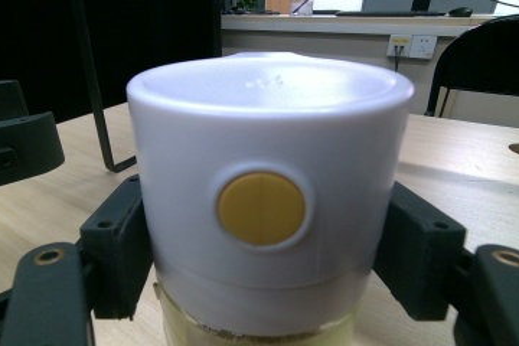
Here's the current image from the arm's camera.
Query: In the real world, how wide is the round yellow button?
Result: 16 millimeters
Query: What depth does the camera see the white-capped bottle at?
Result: 54 millimeters
